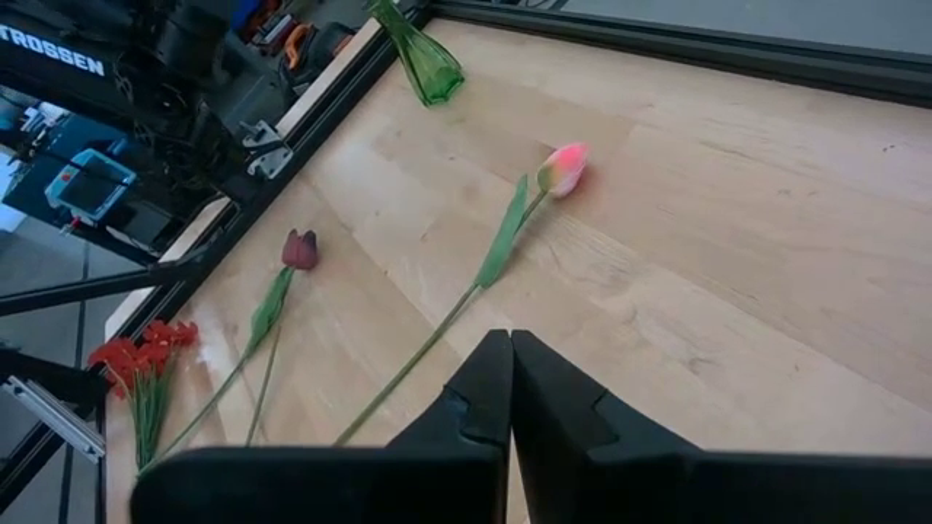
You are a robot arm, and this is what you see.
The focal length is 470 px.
(1) If this photo were rotated 180 degrees, would the thin green stem at (273, 350) end up left of centre? Return JSON.
Solution: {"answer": "no"}
(2) From the camera's angle, does the pink tulip at (564, 165) head right if it's pushed at the thin green stem at (273, 350)? Return JSON.
Solution: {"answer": "no"}
(3) A horizontal line sweeps up the photo from the bottom edge. Which of the thin green stem at (273, 350) or the pink tulip at (564, 165) does it touch first? Return JSON.
Solution: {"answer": "the thin green stem"}
(4) After mirroring the image horizontally, which of the two has the larger x coordinate, the green flower stem at (364, 415) or the pink tulip at (564, 165)? Return JSON.
Solution: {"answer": "the green flower stem"}
